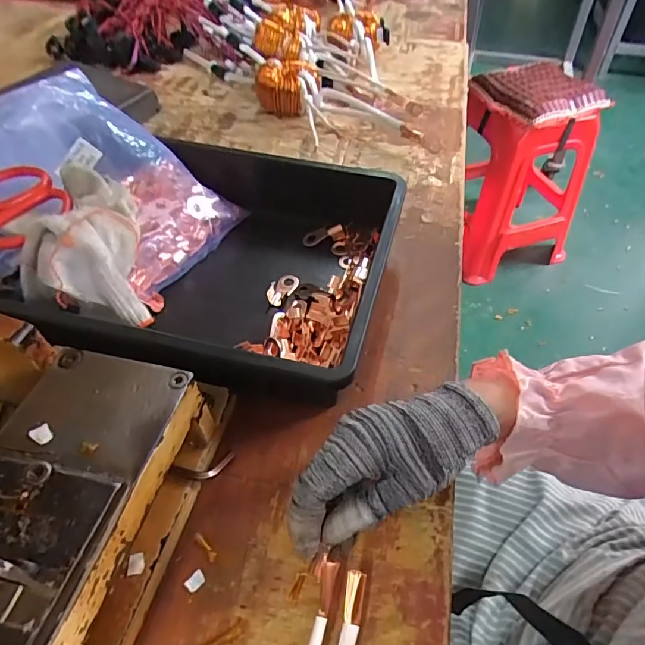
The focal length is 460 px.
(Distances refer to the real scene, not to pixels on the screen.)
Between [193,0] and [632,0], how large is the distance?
59.39 inches

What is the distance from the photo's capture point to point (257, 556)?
0.952 ft

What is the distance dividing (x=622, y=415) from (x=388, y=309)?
8.43 inches

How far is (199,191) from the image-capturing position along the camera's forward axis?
0.481 meters

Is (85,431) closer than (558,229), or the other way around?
(85,431)

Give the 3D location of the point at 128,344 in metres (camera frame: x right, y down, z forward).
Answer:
(-0.134, 0.017, 0.332)

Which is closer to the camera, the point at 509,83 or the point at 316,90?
the point at 316,90

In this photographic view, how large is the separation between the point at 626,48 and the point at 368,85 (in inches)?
68.45

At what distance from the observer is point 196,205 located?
46.3 centimetres

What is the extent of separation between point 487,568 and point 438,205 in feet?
1.311

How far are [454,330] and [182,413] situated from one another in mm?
246

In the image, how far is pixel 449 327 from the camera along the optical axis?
413 mm

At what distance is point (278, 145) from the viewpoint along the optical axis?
2.004 feet

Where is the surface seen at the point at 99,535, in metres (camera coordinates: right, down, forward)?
(-0.106, 0.103, 0.220)

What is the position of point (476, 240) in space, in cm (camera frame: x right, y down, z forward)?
(43.4, -22.5, 128.5)

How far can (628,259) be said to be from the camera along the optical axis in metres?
1.375

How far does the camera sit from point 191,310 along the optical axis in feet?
1.431

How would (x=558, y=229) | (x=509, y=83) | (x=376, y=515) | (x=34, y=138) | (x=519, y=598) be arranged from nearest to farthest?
(x=376, y=515) < (x=519, y=598) < (x=34, y=138) < (x=509, y=83) < (x=558, y=229)

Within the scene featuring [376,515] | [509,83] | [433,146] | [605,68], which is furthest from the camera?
[605,68]

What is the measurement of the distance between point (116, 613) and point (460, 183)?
1.707ft

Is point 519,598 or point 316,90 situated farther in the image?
point 316,90

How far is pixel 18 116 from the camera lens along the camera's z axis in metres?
0.483

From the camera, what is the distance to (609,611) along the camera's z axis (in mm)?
304
